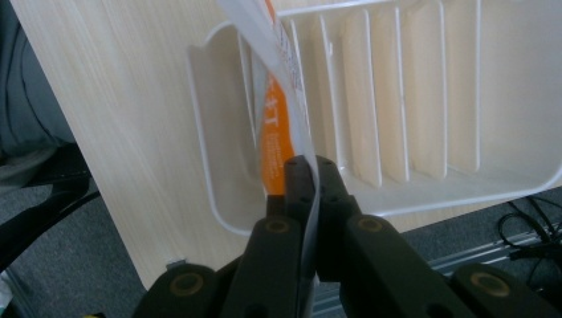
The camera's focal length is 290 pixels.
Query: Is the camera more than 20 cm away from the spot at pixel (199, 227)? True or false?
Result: True
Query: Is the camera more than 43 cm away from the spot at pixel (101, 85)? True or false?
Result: False
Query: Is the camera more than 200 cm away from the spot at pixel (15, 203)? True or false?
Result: False
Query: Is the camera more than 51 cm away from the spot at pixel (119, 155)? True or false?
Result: False
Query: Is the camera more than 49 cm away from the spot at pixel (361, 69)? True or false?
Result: False
